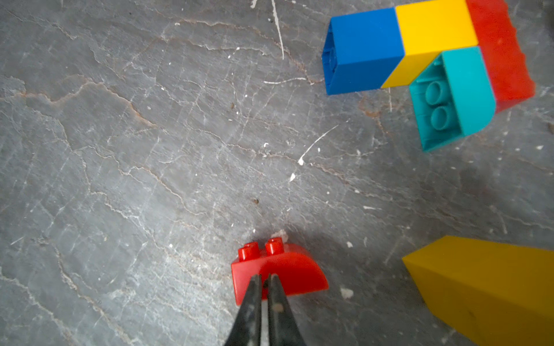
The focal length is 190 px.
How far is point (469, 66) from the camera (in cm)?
10.3
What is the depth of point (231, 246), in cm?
13.3
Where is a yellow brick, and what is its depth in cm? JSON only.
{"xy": [435, 24], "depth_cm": 10.9}
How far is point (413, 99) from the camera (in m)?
0.135
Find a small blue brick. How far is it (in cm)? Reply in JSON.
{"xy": [362, 55], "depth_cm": 11.1}
